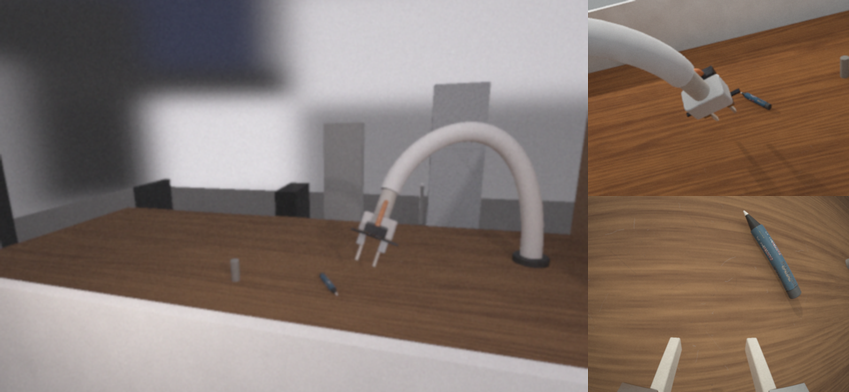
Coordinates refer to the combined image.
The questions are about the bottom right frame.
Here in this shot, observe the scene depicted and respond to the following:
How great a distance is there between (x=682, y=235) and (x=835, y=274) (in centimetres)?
26.3

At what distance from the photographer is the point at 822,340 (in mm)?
176

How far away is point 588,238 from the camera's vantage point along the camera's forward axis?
98 mm

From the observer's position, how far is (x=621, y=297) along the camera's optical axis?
106mm

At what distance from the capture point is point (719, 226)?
0.143 meters

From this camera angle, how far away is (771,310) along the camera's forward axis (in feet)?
0.493

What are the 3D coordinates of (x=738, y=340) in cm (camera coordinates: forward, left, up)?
(13.4, -1.9, -4.4)

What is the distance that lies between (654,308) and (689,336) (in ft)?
0.125

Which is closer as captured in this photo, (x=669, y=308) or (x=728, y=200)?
(x=669, y=308)

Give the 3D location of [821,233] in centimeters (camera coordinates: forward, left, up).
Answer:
(21.0, -19.1, 11.2)

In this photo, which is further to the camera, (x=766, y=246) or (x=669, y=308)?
(x=766, y=246)

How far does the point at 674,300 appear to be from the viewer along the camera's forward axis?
121mm

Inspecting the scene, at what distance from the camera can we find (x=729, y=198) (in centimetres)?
15.3

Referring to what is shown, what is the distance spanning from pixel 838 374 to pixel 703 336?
29.1 centimetres

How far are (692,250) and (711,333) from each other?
78mm

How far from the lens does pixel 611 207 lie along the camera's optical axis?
109mm
